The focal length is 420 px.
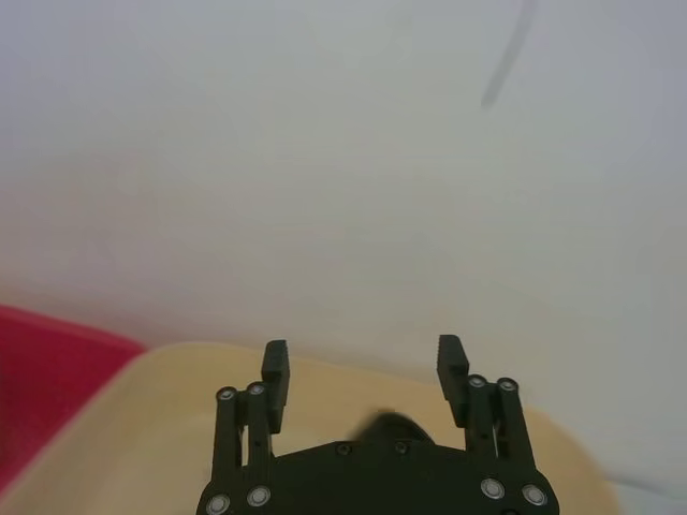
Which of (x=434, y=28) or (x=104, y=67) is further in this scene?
(x=104, y=67)

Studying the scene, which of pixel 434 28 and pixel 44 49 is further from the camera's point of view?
pixel 44 49

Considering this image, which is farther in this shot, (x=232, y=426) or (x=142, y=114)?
(x=142, y=114)

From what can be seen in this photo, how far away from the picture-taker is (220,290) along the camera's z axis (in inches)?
16.16

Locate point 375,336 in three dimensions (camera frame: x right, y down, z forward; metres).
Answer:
(0.028, 0.074, 0.396)

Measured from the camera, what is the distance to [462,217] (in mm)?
340

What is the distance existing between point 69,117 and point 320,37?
0.240 m

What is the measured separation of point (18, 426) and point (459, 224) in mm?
369

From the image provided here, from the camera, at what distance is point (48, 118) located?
0.378m

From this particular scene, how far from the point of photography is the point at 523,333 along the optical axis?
1.197 feet

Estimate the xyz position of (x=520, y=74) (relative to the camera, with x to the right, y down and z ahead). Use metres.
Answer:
(0.123, -0.129, 0.295)

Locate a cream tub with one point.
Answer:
(128, 424)

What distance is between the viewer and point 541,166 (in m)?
0.313

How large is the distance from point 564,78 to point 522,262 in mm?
139

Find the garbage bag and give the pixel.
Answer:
[391, 430]

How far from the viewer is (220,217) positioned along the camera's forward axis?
1.256ft

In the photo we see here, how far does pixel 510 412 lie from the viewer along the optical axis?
134mm

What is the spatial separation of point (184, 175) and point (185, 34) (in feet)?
0.371

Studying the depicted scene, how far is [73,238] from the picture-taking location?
1.377ft
